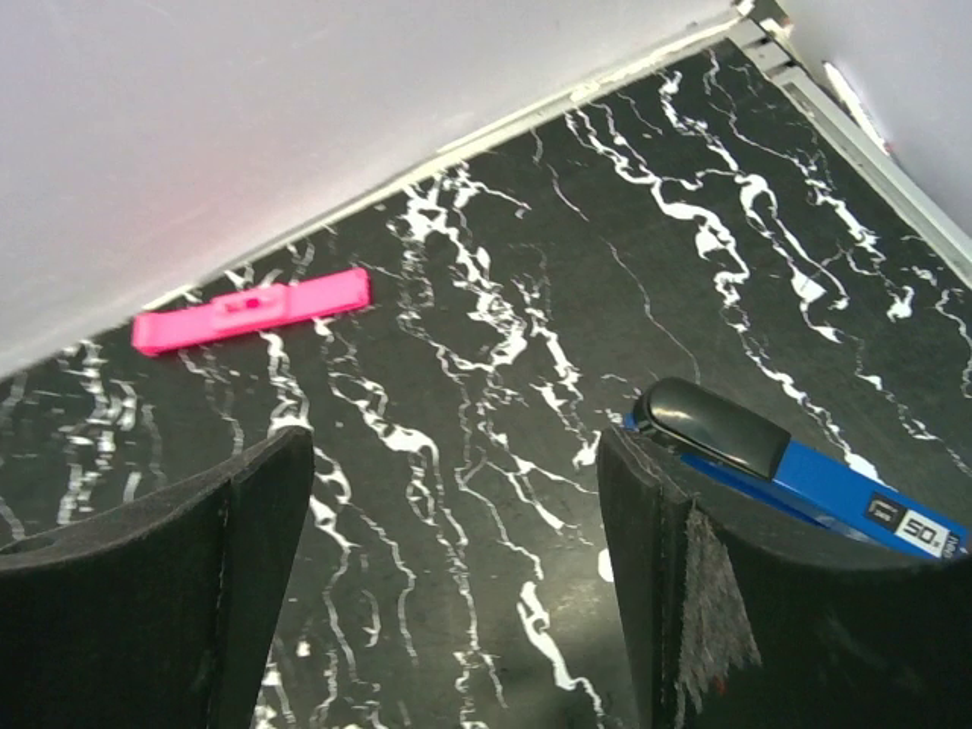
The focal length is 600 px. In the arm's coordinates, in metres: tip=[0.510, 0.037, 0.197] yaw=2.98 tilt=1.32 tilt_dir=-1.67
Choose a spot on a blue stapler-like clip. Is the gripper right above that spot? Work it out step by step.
Blue stapler-like clip: at (804, 471)
Where the gripper would land: (537, 545)
Offset right in the picture ≈ 0.122 m
Offset up in the picture ≈ 0.020 m
Picture right, in the arm's axes = (cos(yaw), sin(yaw)) = (cos(2.98), sin(2.98)) = (-0.987, 0.161)
Picture up, in the arm's axes = (-sin(yaw), cos(yaw)) = (-0.161, -0.987)
Move = offset right · picture right + offset up · picture up = 0.122 · (-0.987, 0.161) + 0.020 · (-0.161, -0.987) = (-0.124, 0.000) m
New position = tip + move = (0.510, 0.037) + (-0.124, 0.000) = (0.386, 0.037) m
Length of the move = √((-0.124)² + 0.000²) = 0.124 m
Lined up (within 0.02 m)? 0.124 ≥ 0.02, so no
